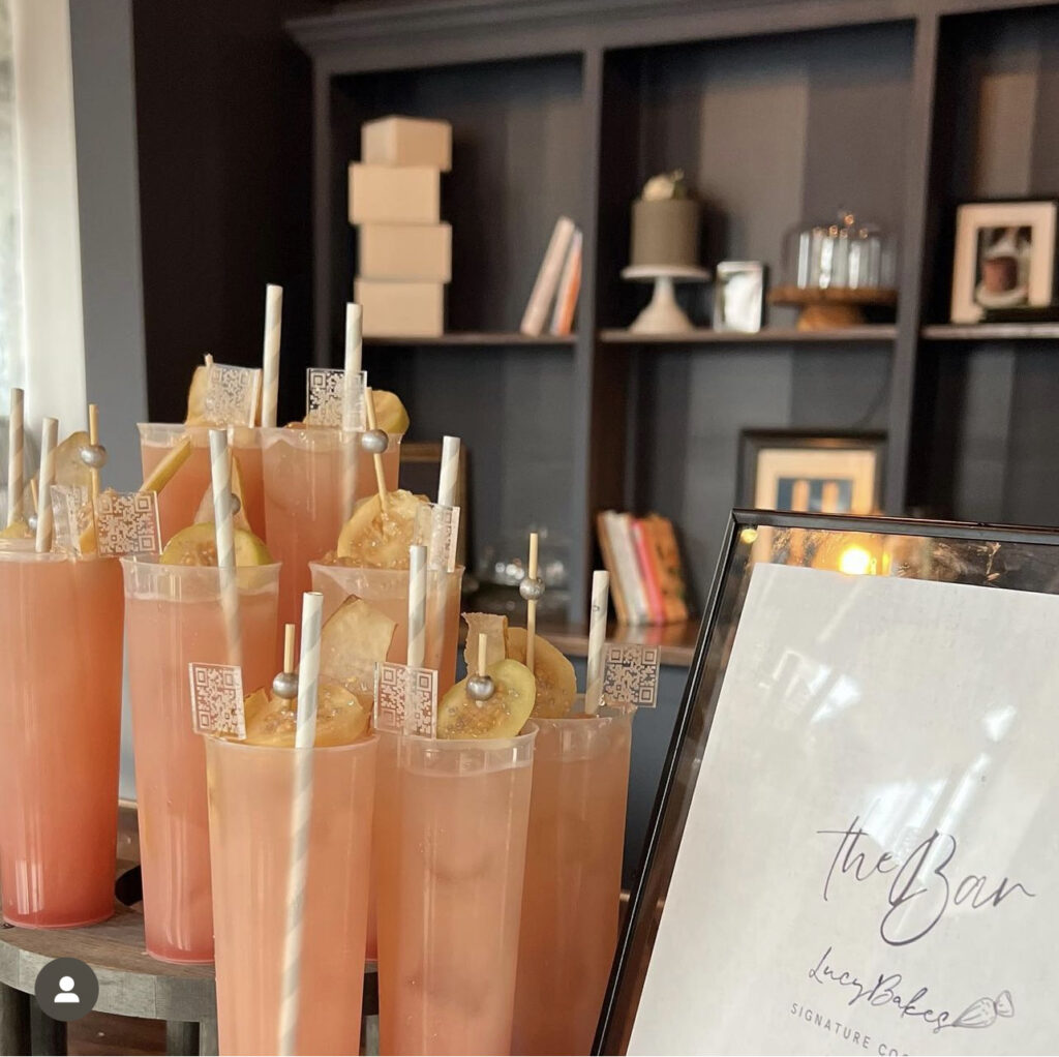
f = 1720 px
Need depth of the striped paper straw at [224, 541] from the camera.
750 mm
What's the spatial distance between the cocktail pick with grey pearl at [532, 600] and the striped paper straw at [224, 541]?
142 mm
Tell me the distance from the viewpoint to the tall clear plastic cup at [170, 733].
782 mm
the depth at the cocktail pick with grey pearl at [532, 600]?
790 mm
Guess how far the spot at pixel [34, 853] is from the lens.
810 mm
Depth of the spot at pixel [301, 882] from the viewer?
720 mm
